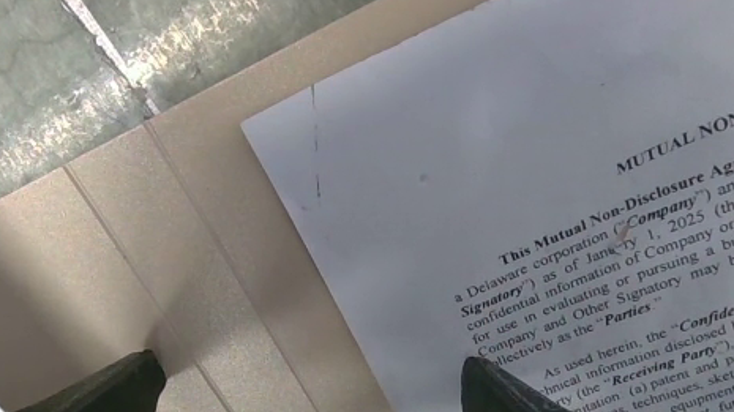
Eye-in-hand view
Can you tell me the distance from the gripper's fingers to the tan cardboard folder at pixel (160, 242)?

45 millimeters.

